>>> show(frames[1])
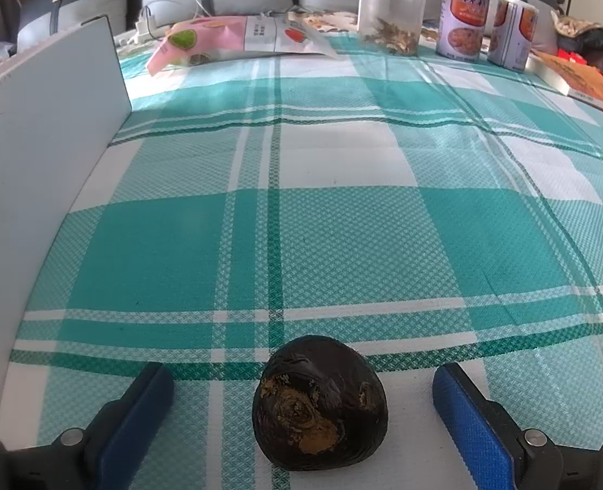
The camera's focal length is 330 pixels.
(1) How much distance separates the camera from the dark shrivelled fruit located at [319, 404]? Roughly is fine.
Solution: The dark shrivelled fruit located at [319, 404] lies at roughly 3 in from the camera.
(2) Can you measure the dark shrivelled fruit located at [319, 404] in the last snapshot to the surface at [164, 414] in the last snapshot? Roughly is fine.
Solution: The actual distance between the dark shrivelled fruit located at [319, 404] in the last snapshot and the surface at [164, 414] in the last snapshot is close to 2 in.
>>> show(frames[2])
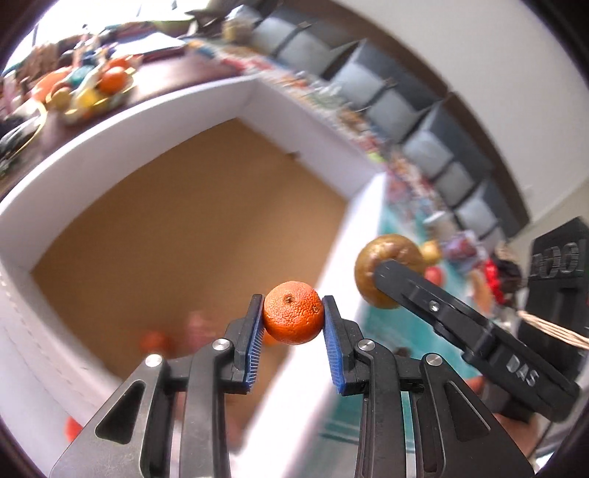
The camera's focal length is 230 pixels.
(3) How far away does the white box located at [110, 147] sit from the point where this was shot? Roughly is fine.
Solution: The distance from the camera to the white box located at [110, 147] is 6 in.
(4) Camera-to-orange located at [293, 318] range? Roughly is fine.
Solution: The range from the camera to the orange located at [293, 318] is 4 in.
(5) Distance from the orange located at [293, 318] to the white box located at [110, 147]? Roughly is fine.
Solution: The actual distance between the white box located at [110, 147] and the orange located at [293, 318] is close to 9 in.
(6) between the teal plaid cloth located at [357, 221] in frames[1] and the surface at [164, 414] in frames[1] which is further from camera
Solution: Between the surface at [164, 414] in frames[1] and the teal plaid cloth located at [357, 221] in frames[1], the one that lies farther from the camera is the teal plaid cloth located at [357, 221] in frames[1].
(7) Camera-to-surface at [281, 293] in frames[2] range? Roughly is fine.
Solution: The surface at [281, 293] in frames[2] is at a depth of 4 in.
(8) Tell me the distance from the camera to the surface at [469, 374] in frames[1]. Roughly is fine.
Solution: The estimated depth of the surface at [469, 374] in frames[1] from the camera is 4 in.
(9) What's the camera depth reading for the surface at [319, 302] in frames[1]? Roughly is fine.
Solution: The surface at [319, 302] in frames[1] lies at roughly 5 in from the camera.
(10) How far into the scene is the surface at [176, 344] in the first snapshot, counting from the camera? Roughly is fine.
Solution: From the lens, the surface at [176, 344] in the first snapshot is about 5 in away.
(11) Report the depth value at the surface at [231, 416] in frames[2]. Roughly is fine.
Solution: The camera depth at the surface at [231, 416] in frames[2] is 7 in.
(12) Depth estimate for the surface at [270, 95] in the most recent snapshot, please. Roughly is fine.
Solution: The camera is separated from the surface at [270, 95] in the most recent snapshot by 14 in.
